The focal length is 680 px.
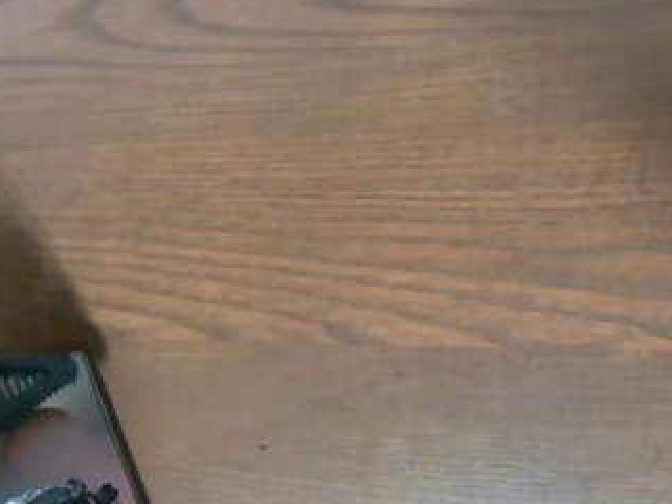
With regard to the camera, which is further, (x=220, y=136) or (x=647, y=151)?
(x=220, y=136)

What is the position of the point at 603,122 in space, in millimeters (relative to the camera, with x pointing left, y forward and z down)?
(-150, 369, -73)

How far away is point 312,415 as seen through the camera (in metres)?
0.393

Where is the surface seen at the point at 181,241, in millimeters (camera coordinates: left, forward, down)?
(100, 463, -6)

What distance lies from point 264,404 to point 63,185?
0.774ft

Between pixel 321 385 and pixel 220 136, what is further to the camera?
pixel 220 136

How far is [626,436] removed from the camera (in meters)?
0.321

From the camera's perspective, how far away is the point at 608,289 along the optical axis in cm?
34.3

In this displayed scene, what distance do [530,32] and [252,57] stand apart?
191 millimetres

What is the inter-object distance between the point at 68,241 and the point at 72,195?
0.115 feet

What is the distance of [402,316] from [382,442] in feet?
0.232

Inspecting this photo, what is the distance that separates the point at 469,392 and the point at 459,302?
0.050 meters

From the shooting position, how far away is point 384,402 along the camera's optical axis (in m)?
0.377

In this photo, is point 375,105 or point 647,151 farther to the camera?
point 375,105

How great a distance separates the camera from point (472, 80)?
0.409 metres

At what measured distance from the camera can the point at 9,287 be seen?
1.684ft

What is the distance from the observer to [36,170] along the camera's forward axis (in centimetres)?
53.5

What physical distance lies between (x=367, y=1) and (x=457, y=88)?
96 millimetres

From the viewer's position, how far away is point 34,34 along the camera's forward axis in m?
0.577

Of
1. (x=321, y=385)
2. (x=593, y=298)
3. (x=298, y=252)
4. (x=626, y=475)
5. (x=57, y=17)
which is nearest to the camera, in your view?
(x=626, y=475)

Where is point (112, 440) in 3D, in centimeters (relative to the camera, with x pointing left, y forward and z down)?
(13.6, 43.0, 11.6)

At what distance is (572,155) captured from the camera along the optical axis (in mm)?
371

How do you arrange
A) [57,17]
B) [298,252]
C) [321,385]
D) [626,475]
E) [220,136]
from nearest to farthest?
1. [626,475]
2. [321,385]
3. [298,252]
4. [220,136]
5. [57,17]
